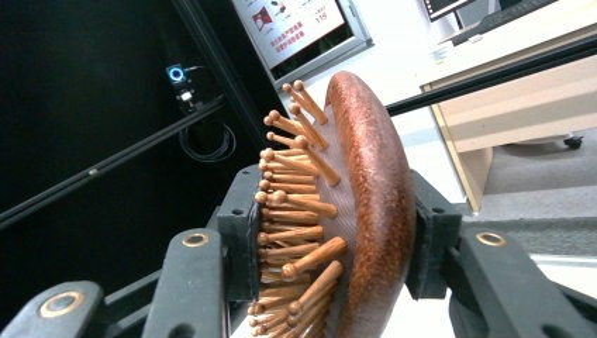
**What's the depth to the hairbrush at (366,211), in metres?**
Approximately 0.065 m.

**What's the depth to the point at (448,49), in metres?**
Approximately 1.146 m.

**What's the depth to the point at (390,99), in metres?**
Approximately 1.348 m.

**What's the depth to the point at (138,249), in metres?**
Approximately 1.223 m.

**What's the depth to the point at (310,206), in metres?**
Approximately 0.085 m.

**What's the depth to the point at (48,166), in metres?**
Approximately 1.033 m.

